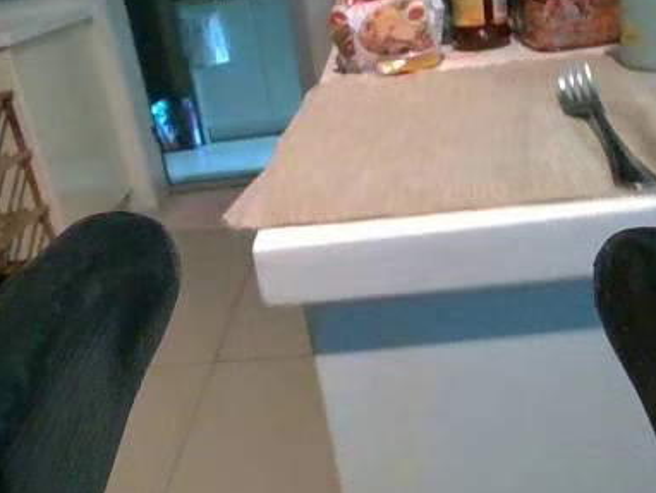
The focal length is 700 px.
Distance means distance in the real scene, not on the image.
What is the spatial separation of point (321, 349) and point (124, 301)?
13.25 inches

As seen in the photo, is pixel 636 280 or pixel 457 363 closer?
pixel 636 280

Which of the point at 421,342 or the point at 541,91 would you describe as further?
the point at 541,91

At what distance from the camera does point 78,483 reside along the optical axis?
0.248 ft

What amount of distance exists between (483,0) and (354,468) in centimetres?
47.2

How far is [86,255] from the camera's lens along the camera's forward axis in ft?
0.266

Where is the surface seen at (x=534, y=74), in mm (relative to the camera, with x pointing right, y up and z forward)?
(174, 144, 577)

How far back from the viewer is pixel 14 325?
0.226 ft

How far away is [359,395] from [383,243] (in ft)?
0.373

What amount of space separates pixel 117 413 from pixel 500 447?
384 mm

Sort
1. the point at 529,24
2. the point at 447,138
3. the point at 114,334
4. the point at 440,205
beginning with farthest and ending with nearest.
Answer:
the point at 529,24
the point at 447,138
the point at 440,205
the point at 114,334

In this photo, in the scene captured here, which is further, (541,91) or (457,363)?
(541,91)

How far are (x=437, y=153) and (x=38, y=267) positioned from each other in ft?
1.271

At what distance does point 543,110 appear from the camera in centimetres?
48.9

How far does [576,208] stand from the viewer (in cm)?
34.9

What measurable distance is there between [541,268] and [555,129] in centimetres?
13.2

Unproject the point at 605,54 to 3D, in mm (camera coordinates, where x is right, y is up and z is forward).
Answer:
(246, 170, 605)

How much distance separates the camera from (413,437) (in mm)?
437

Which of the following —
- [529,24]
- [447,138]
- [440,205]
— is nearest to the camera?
[440,205]

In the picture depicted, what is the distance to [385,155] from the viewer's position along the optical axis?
460 millimetres

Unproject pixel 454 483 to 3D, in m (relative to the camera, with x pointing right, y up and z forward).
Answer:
(0.079, -0.147, 0.450)

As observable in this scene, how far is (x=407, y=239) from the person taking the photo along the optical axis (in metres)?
0.356

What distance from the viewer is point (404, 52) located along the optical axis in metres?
0.653
